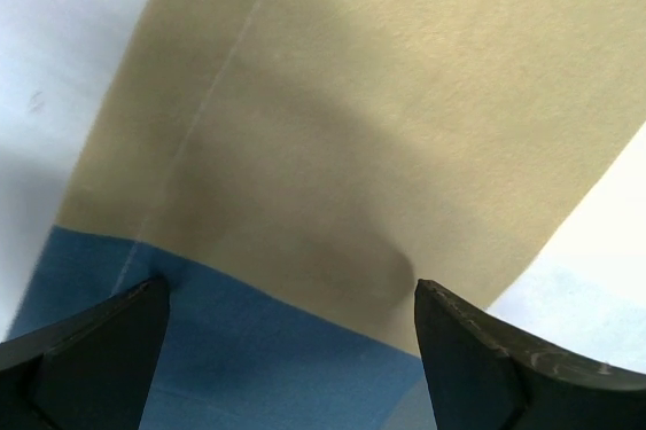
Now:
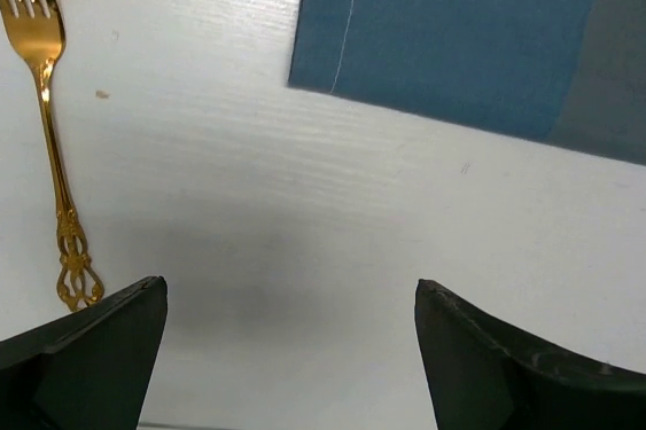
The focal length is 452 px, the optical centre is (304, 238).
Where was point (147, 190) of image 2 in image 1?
out of view
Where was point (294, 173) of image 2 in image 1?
out of view
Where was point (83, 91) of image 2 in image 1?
out of view
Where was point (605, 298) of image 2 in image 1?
out of view
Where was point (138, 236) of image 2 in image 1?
out of view
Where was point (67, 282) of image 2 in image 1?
out of view
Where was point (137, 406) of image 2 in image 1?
on the gripper
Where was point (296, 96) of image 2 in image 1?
hidden
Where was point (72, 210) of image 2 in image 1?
out of view
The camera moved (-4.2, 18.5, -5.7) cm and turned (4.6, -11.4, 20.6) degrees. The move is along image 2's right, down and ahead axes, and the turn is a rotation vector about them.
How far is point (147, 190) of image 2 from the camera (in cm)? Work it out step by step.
Match in image 1: out of view, so can't triangulate
Depth by eye ≈ 24.5 cm
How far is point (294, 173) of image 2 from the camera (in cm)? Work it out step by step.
Match in image 1: out of view, so can't triangulate
Depth by eye ≈ 25.0 cm
